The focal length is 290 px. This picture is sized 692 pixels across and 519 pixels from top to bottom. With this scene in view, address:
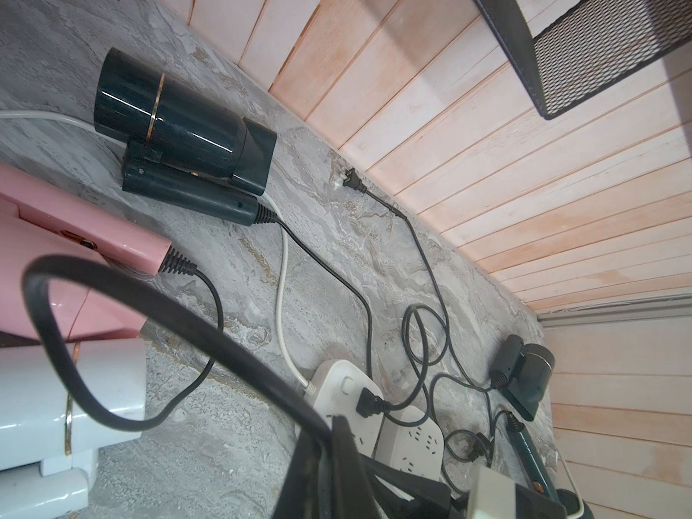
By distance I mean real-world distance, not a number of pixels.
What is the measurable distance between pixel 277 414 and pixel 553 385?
805 mm

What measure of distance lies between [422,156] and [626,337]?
67.7 centimetres

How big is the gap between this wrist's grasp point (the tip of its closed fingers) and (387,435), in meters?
0.320

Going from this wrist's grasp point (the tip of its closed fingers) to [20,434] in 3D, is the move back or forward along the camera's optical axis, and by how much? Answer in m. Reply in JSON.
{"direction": "forward", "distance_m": 0.051}

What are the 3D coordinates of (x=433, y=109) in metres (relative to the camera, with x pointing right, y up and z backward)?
(0.119, 0.195, -0.419)

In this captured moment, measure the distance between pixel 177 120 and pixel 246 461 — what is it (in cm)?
29.9

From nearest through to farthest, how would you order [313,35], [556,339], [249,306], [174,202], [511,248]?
1. [174,202]
2. [249,306]
3. [313,35]
4. [511,248]
5. [556,339]

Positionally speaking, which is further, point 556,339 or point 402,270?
point 556,339

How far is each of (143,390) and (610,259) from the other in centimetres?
80.4

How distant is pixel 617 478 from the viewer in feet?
2.160

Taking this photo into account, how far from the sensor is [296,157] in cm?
40.1

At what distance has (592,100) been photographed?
38.8 centimetres

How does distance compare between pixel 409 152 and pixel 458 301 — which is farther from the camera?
pixel 458 301

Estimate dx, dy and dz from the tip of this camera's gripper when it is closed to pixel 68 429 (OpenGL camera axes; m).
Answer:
(-0.154, -0.040, -0.061)

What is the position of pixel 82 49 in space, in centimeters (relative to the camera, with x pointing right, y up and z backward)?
(-25.3, 18.8, -26.4)

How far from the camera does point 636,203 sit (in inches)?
19.84

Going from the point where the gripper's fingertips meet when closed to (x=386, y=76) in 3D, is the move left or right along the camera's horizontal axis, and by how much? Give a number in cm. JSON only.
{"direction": "right", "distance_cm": 5.7}

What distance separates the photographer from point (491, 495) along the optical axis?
169 mm

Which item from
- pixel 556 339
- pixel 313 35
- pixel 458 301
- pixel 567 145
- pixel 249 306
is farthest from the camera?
pixel 556 339

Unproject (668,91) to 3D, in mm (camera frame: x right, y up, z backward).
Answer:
(371, 181, -370)

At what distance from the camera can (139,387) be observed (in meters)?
0.179

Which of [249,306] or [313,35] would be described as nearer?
[249,306]

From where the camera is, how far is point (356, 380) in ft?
1.116

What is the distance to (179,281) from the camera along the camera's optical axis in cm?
26.7

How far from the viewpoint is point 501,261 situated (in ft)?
2.236

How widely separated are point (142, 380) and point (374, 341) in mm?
293

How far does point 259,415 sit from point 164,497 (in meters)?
0.094
